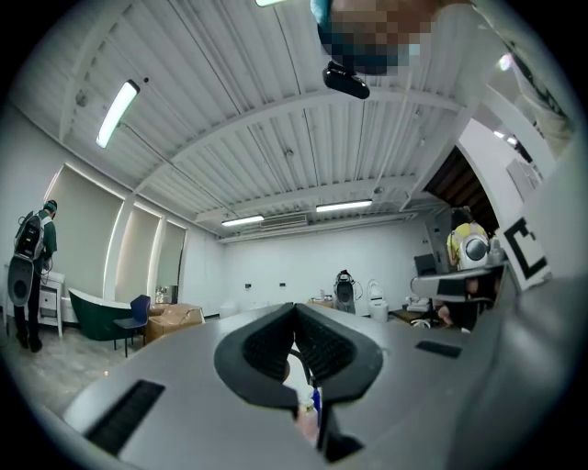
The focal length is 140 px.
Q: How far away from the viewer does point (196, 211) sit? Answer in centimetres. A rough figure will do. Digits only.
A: 331
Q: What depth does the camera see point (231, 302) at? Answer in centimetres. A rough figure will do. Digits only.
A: 388
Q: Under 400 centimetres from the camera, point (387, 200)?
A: Yes
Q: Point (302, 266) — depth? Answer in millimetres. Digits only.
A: 3929
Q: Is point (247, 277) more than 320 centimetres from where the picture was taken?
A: Yes
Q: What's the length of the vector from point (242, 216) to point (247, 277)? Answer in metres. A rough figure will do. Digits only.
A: 2.01
